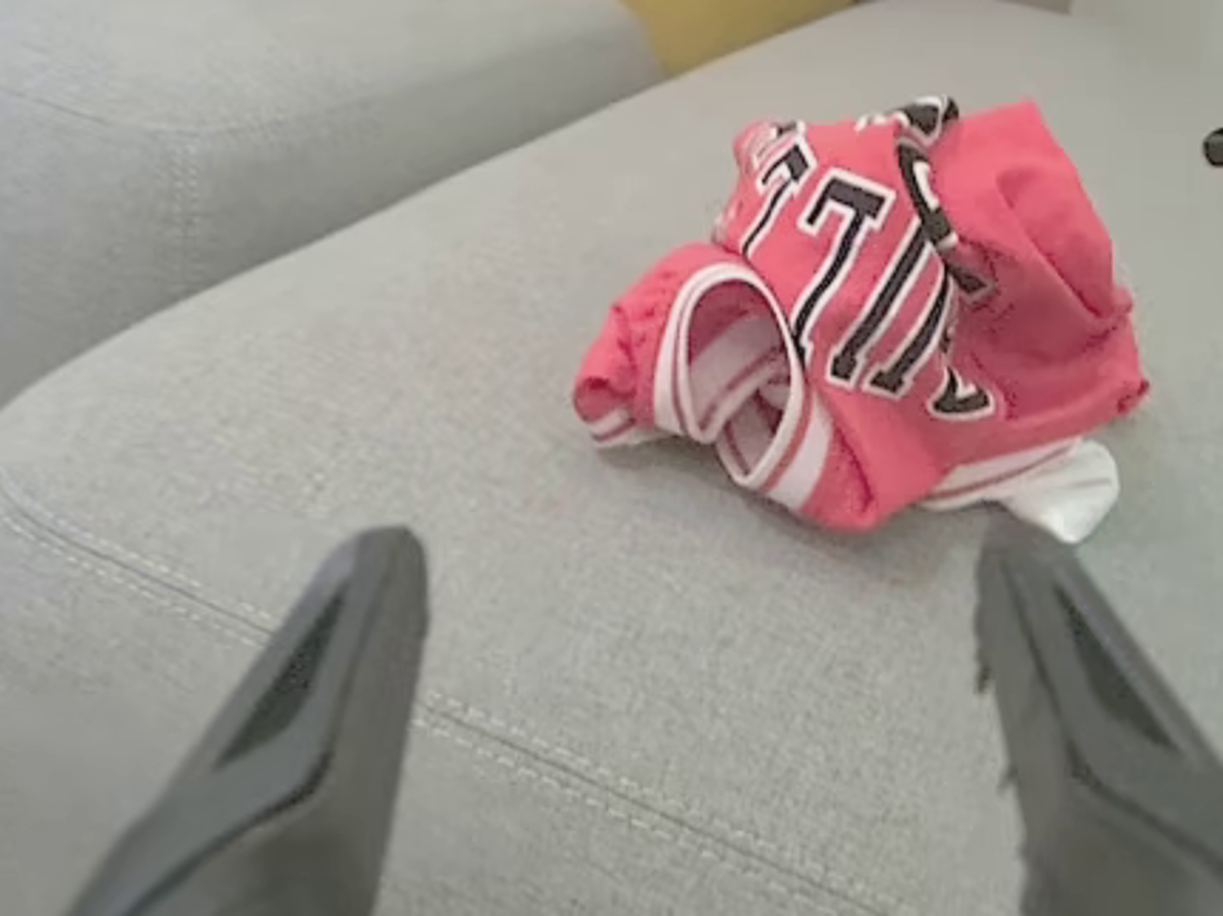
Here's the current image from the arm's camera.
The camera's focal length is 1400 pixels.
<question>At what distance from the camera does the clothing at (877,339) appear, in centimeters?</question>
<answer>approx. 41.1 cm</answer>
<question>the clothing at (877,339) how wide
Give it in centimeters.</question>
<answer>approx. 16.1 cm</answer>
